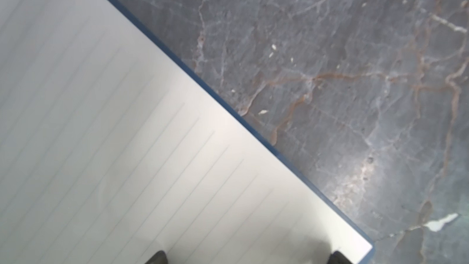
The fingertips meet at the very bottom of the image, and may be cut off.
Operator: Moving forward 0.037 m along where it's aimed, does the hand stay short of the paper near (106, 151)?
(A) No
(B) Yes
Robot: A
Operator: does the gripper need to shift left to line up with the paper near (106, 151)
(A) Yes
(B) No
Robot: A
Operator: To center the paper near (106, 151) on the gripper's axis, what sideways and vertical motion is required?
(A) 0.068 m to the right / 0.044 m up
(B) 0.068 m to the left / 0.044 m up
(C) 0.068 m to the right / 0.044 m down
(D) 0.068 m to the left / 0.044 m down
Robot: B
